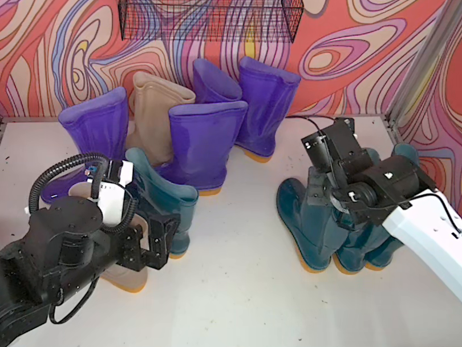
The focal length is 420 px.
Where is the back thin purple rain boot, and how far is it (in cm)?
(213, 84), 98.8 cm
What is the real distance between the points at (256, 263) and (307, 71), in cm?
55.8
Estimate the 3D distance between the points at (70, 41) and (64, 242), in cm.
77.5
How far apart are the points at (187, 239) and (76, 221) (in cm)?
50.5
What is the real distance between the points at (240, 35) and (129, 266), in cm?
73.4
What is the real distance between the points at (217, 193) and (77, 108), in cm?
40.6
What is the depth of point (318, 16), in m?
1.031
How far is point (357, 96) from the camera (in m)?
1.226
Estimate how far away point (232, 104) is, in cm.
89.7
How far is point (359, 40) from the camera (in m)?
1.082
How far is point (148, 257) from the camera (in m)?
0.544
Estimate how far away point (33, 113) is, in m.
1.252
